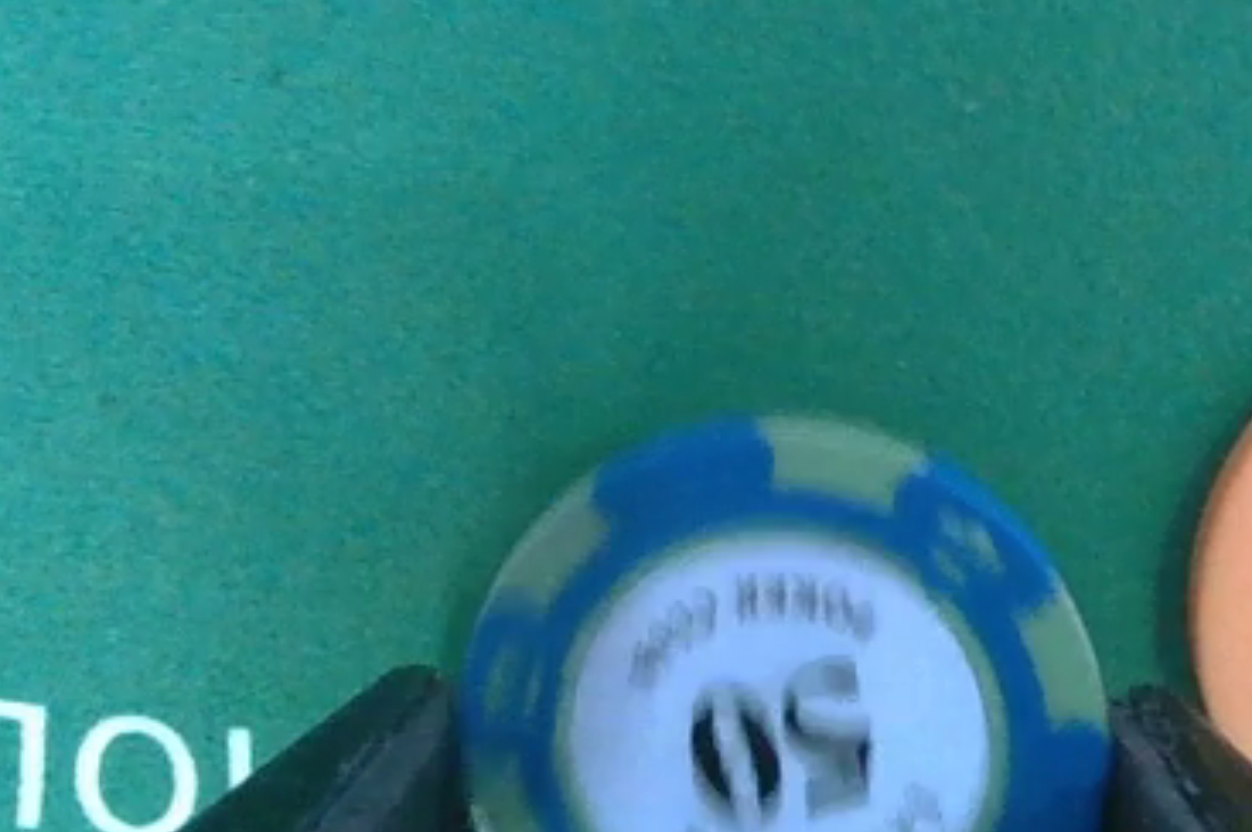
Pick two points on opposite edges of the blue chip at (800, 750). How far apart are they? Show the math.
Physical size ≈ 3.9 cm
Opposite edges: (469, 750), (1107, 750)
Size in the image = 1107 - 469 = 638 px
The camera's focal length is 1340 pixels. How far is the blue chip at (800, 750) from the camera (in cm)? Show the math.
Depth = focal length * physical size / size in the image = 1340 * 3.9 / 638 = 8.2 cm
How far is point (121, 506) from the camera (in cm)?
9.6
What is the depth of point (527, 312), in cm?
9.4
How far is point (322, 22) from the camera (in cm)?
9.0
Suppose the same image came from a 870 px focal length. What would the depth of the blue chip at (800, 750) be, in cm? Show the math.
Depth = focal length * physical size / size in the image = 870 * 3.9 / 638 = 5.3 cm
